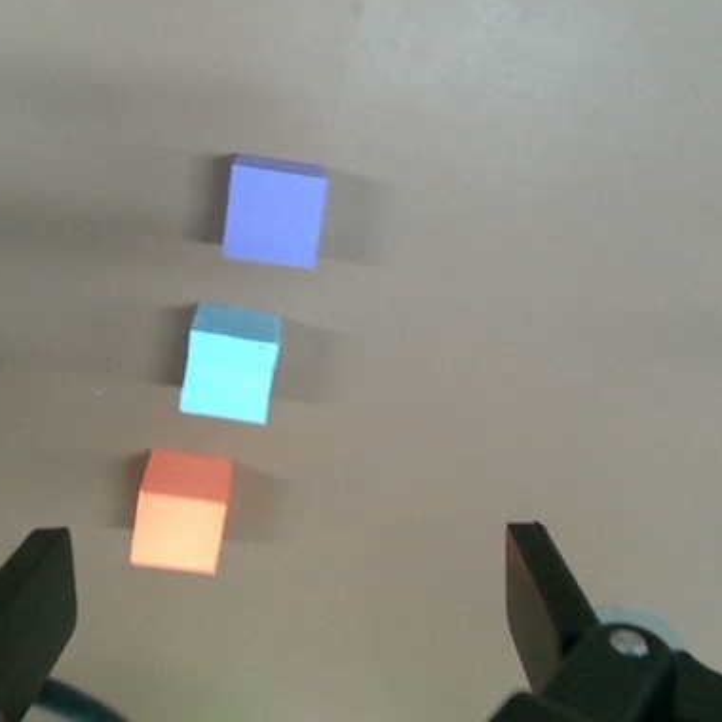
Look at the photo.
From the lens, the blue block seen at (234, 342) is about 485 mm away.
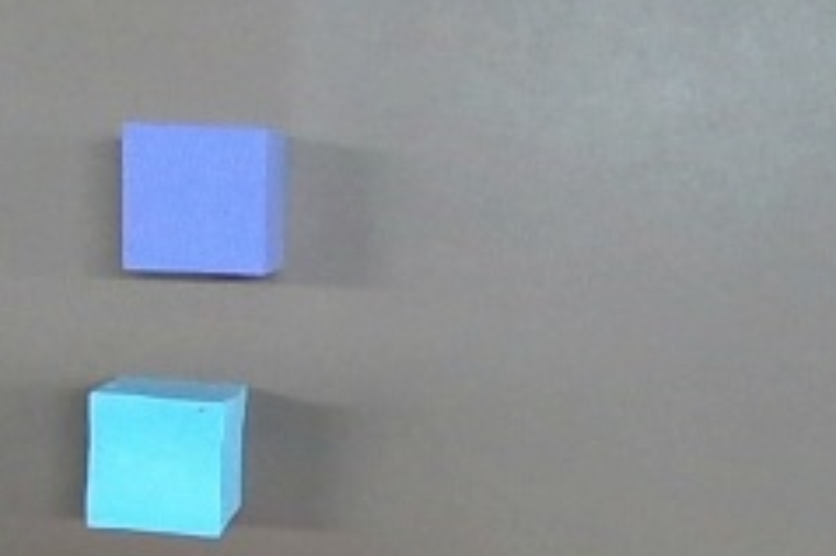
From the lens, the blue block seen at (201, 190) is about 559 mm away.
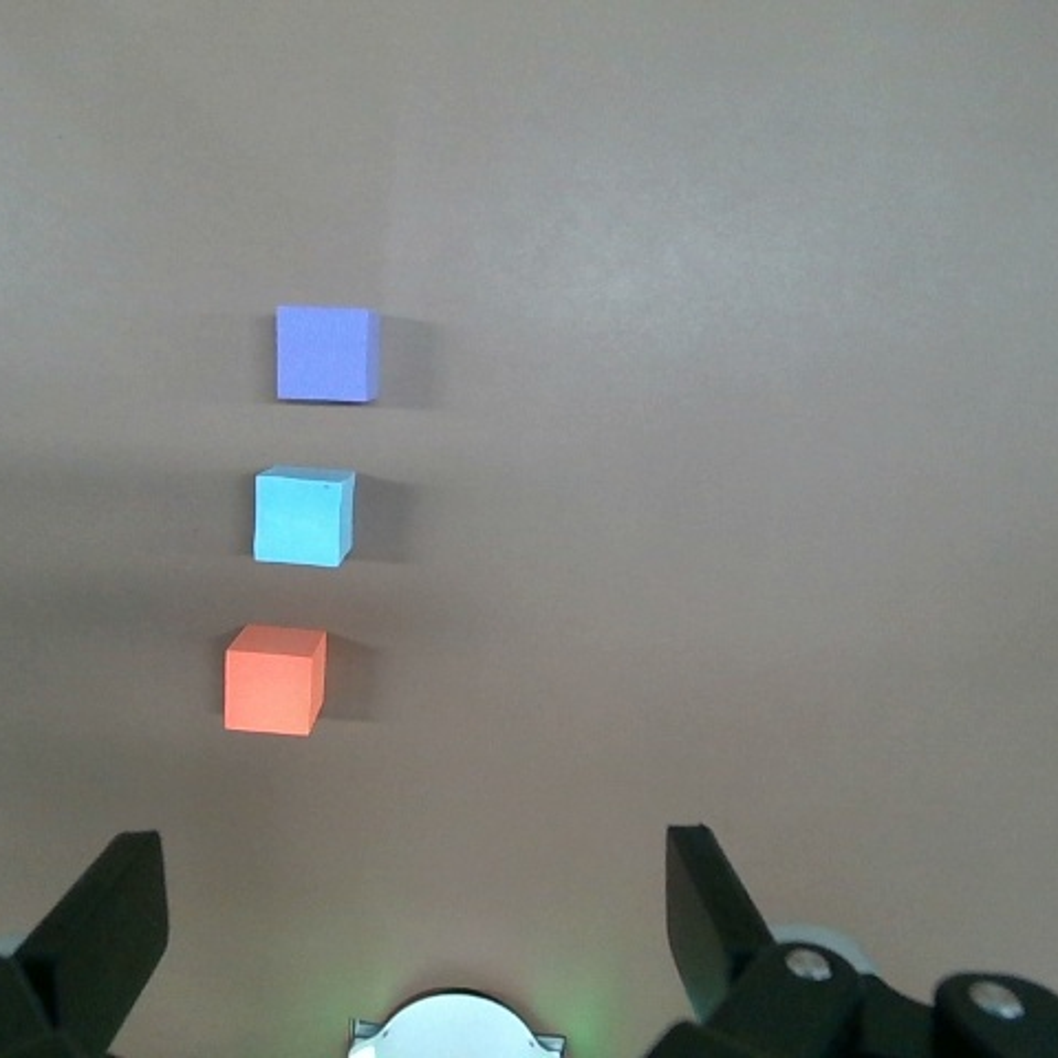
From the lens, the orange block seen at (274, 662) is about 607 mm away.
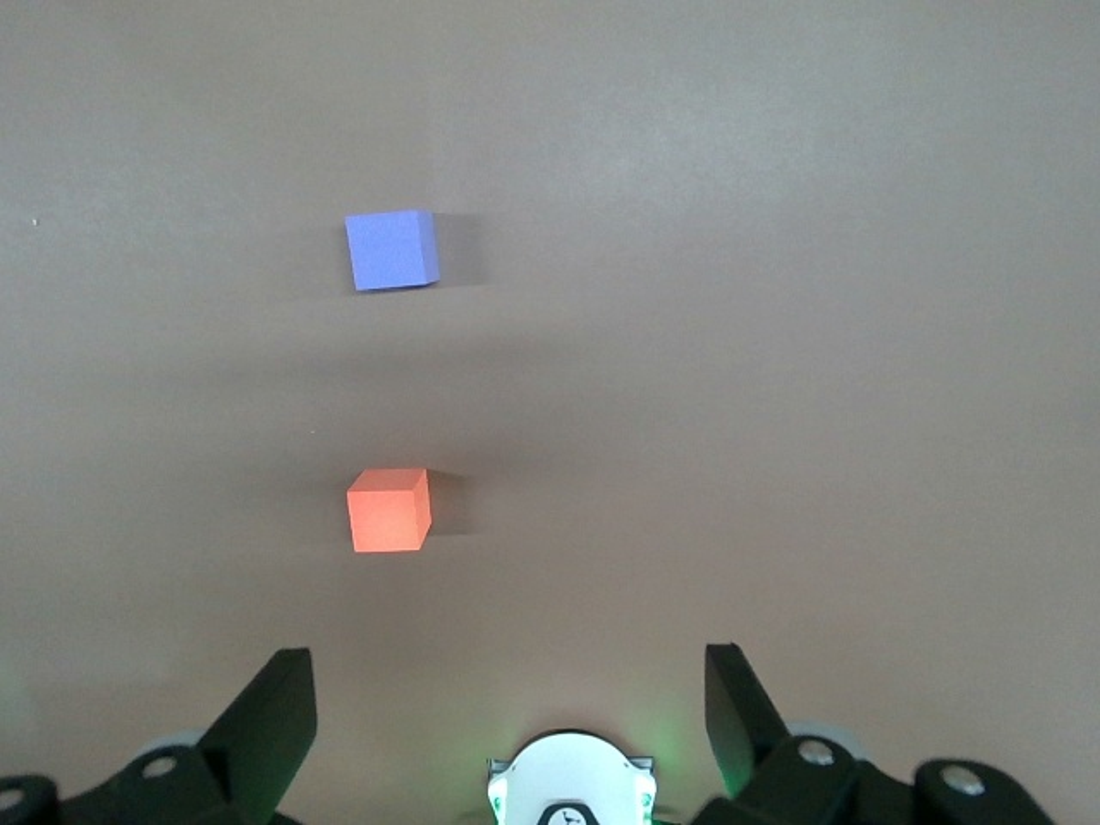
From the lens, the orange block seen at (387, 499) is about 606 mm away.
